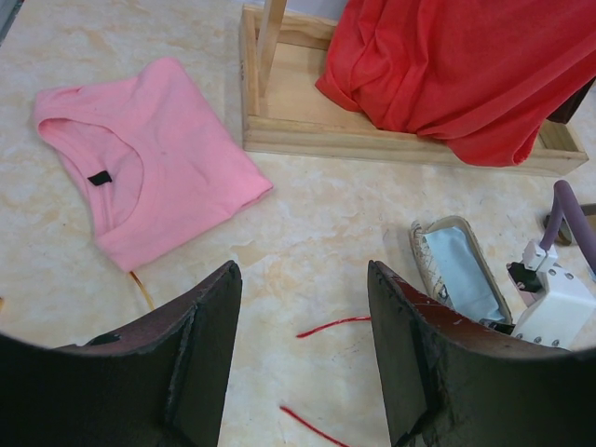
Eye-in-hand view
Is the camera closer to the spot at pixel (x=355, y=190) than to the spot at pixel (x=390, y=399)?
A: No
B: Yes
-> A
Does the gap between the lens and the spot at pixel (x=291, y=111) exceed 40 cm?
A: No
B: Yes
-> B
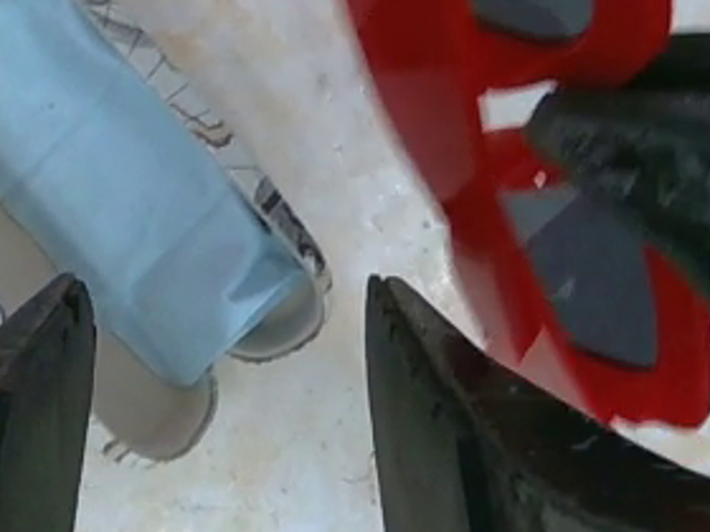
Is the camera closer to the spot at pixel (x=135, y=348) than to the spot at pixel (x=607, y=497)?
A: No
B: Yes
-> A
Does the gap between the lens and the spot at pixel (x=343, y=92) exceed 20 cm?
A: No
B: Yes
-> B
